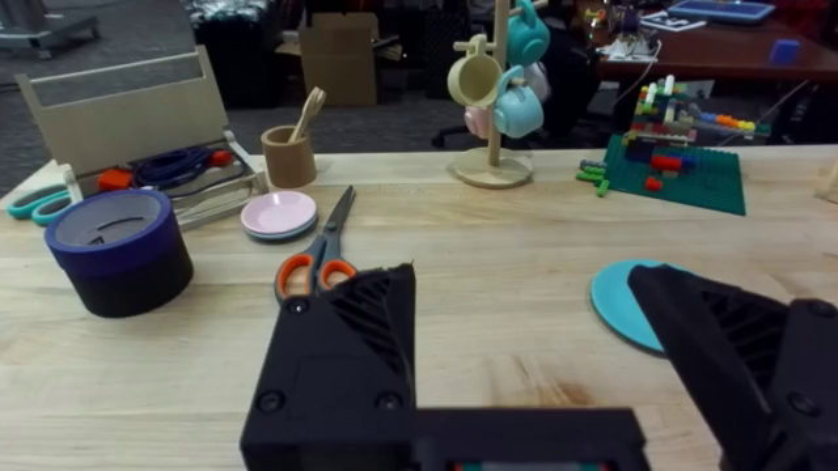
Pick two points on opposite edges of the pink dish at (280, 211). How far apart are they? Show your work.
True size ~ 8.1 cm
Edge pixels: (241, 212), (316, 212)
Apparent size = 316 - 241 = 75 px
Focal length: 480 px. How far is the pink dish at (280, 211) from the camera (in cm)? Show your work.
Distance = focal length * true size / apparent size = 480 * 8.1 / 75 = 51.8 cm
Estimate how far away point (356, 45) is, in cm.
294.8
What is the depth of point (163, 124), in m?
0.586
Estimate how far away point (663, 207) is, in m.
0.540
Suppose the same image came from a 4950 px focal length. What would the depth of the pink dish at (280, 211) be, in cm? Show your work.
Distance = focal length * true size / apparent size = 4950 * 8.1 / 75 = 534.6 cm
